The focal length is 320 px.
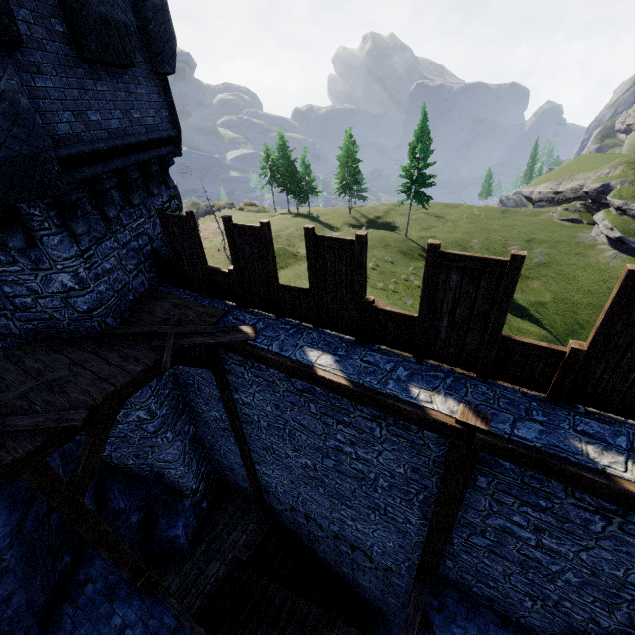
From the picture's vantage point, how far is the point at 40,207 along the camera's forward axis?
5125mm

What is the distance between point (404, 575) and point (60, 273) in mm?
10070

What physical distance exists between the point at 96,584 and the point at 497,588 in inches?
337

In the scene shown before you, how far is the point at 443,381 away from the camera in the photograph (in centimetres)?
495

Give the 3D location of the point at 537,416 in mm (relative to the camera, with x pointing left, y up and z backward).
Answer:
(-2980, -1338, -4305)

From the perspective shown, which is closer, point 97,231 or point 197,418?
point 97,231

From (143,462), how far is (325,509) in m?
5.25

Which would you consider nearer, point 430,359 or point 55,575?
point 430,359

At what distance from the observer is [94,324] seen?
633 centimetres

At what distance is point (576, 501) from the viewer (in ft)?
13.3

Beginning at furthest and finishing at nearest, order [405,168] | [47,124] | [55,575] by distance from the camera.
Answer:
1. [405,168]
2. [55,575]
3. [47,124]

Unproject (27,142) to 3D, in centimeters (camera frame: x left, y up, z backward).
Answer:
(402, 243, -440)

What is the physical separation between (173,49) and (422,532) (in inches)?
486

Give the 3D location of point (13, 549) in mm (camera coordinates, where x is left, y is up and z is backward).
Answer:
(5451, -4153, -5691)

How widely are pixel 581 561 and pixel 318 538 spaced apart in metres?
7.05

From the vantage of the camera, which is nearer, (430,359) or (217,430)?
(430,359)

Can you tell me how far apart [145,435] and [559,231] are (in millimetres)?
54440

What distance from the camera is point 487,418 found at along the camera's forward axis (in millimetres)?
4242

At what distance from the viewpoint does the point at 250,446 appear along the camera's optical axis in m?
8.75

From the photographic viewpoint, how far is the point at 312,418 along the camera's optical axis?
634cm

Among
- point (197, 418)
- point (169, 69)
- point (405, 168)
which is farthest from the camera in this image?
point (405, 168)

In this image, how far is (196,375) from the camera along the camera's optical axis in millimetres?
8195

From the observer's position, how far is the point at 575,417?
13.9 feet
